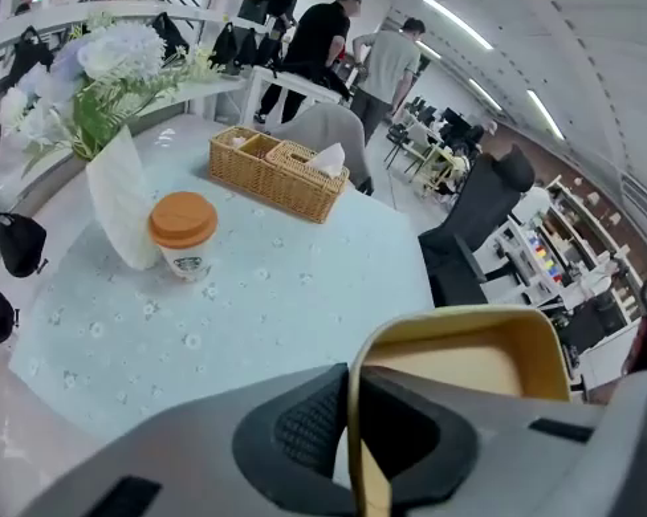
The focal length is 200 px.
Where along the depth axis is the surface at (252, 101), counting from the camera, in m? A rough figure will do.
roughly 1.24 m
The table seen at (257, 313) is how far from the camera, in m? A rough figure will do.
roughly 0.30 m
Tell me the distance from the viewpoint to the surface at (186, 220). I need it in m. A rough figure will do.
roughly 0.22 m
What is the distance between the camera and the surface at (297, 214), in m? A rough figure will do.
roughly 0.48 m
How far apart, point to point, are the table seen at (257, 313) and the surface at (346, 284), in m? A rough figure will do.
roughly 0.18 m
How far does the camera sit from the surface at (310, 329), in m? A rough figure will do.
roughly 0.32 m
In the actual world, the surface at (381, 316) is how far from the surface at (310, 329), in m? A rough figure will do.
roughly 0.15 m
